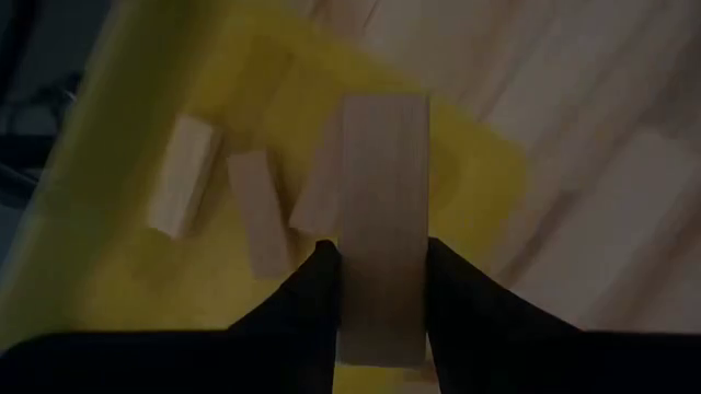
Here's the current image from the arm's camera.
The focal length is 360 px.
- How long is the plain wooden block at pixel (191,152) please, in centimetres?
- 7.2 cm
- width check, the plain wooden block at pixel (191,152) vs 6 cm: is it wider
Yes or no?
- no
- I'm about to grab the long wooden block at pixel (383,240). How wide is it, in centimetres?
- 2.3 cm
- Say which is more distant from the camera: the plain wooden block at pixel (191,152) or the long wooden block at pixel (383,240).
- the plain wooden block
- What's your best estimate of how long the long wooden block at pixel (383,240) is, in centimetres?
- 7.3 cm
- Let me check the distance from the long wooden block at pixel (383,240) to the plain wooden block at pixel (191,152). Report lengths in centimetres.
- 15.5 cm
